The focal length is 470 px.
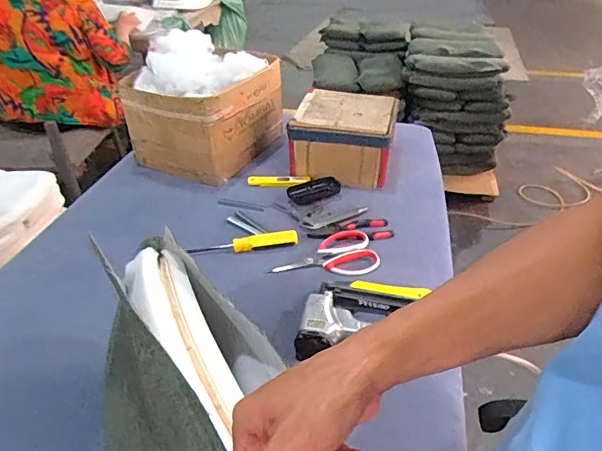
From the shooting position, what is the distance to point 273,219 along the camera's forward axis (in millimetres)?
928

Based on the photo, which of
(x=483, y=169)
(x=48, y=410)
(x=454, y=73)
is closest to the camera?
(x=48, y=410)

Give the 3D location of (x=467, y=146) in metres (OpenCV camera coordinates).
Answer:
(0.833, -0.395, 2.343)

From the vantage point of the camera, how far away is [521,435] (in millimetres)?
321

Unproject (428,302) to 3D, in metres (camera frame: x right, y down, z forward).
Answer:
(0.088, 0.053, 0.323)

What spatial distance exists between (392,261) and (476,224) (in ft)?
4.990

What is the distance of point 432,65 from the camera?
204.3 cm

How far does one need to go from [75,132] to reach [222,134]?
1.373m

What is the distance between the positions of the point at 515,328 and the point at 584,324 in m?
0.051

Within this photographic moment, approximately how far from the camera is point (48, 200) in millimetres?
1709

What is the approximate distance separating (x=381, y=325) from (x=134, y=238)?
0.764 metres

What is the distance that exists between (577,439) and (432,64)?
201.0cm

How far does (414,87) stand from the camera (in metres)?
2.174

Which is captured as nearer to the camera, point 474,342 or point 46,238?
point 474,342

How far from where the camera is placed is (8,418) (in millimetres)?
597

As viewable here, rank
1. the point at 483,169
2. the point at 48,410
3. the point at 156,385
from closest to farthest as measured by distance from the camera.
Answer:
the point at 156,385 < the point at 48,410 < the point at 483,169

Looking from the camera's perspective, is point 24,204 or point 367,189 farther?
point 24,204

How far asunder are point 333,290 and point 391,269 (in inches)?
5.31

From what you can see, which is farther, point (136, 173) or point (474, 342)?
point (136, 173)

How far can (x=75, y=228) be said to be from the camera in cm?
94.3

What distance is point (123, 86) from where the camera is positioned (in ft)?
3.442

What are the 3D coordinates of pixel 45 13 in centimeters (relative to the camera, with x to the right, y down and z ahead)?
(-104.3, -86.9, 194.9)

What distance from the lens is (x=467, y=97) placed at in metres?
2.134
